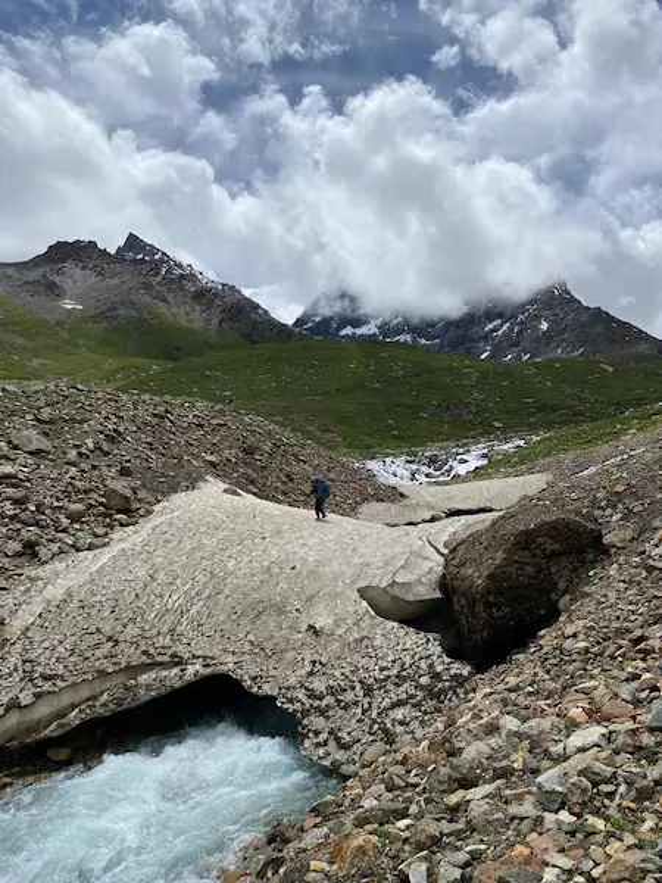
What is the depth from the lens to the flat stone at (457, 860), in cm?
947.7
